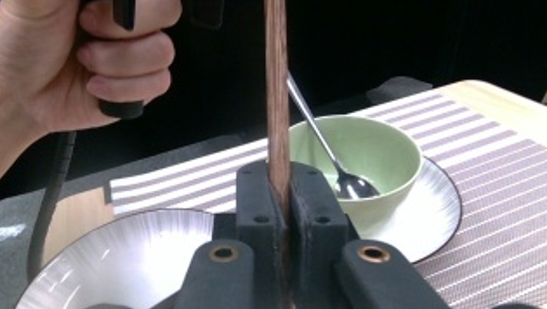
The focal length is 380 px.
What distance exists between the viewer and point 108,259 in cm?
29.7

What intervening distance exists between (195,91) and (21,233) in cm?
81.1

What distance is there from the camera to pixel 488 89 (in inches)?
21.54

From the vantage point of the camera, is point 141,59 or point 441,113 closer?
point 141,59

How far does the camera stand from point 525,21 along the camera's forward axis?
4.104 feet

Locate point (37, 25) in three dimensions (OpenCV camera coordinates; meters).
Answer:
(-0.113, -0.062, 0.173)

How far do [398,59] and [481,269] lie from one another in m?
1.55

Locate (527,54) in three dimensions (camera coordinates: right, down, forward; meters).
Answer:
(0.802, -0.316, 1.274)

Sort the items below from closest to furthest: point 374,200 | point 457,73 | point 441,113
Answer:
point 374,200
point 441,113
point 457,73

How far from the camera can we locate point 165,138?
4.517ft

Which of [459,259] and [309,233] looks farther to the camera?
[459,259]

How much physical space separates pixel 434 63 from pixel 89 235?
1605 millimetres

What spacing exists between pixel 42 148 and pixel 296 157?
1.14 m

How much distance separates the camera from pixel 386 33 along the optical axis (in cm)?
160.9

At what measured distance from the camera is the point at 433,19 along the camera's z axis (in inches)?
60.87

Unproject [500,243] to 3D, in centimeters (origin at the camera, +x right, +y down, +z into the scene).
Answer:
(18.4, 7.3, 31.8)

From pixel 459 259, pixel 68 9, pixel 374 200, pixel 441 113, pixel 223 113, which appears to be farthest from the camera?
pixel 223 113

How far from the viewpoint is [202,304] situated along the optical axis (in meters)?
0.05

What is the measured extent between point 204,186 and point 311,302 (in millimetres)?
342

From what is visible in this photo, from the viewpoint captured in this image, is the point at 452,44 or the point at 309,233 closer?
the point at 309,233

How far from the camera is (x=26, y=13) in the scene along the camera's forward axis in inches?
6.60

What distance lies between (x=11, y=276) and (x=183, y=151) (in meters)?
0.71

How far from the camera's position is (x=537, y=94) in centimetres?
128.1
